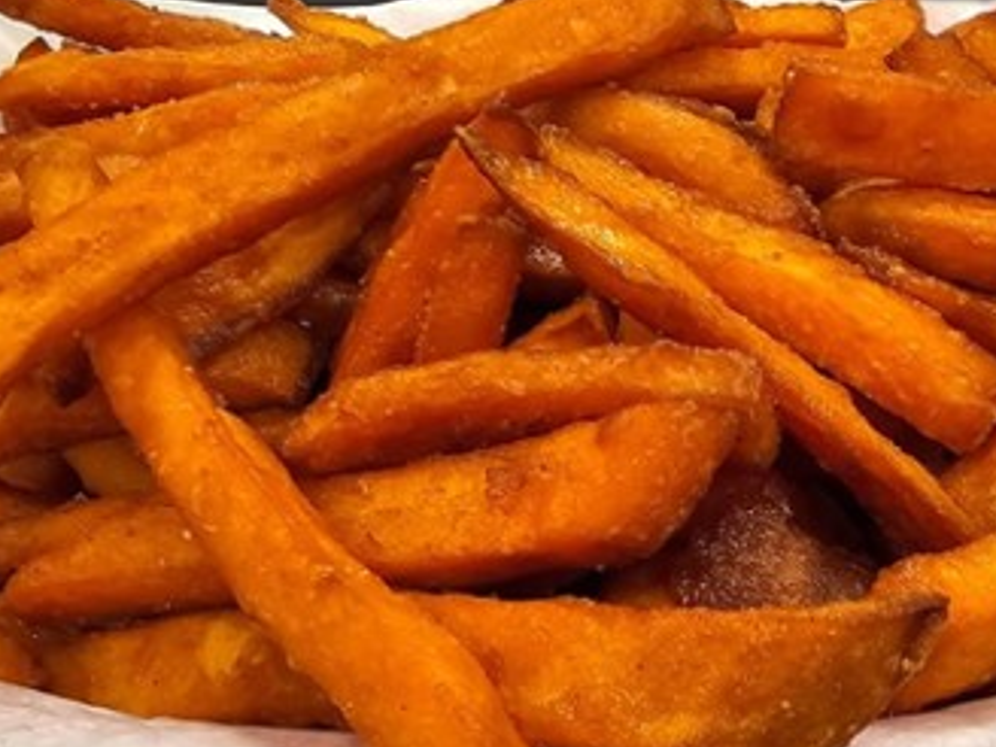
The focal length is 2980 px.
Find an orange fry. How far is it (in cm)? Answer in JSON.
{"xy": [253, 186], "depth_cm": 31.5}
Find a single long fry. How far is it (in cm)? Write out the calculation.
Pixel: (566, 675)
Endpoints: (50, 669), (900, 681)
Size in the image = √((900 − 50)² + (681 − 669)²) = 850 px
Physical size ≈ 8.2 cm
Distance = focal length × physical size ÷ size in the image = 2980 × 8.2 ÷ 850 = 28.7 cm
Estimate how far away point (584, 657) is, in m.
0.29
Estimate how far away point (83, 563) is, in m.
0.31
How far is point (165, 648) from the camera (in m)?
0.31
